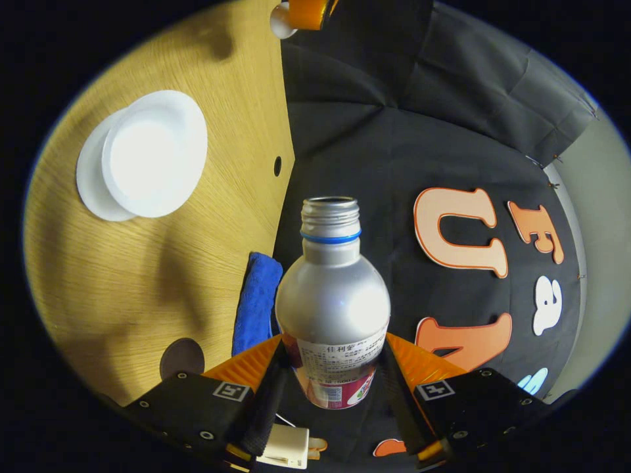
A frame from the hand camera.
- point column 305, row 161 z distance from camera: 25 in
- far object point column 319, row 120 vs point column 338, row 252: Point column 319, row 120
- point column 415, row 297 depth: 17 in
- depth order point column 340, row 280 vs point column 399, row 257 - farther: Point column 399, row 257
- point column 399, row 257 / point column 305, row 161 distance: 17 in
